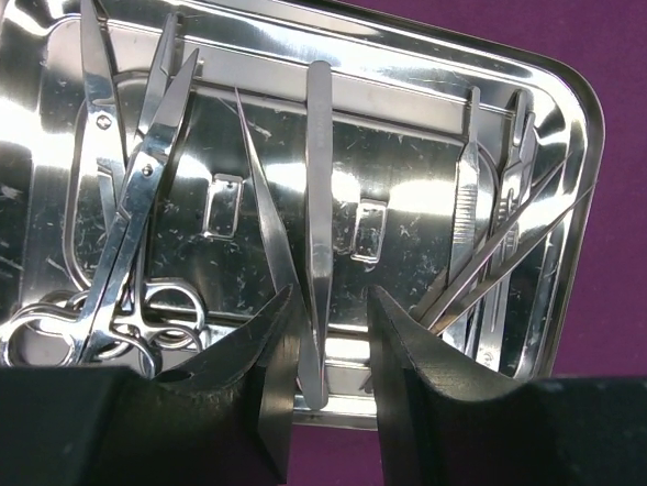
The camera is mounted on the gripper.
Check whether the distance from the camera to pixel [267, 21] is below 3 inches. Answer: no
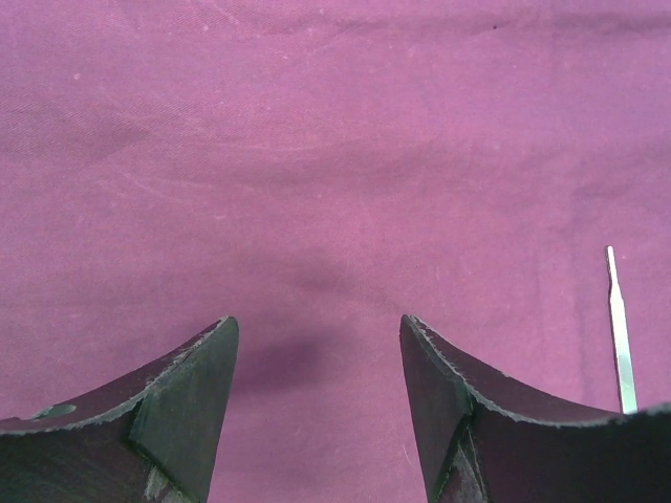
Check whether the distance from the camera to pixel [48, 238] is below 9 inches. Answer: yes
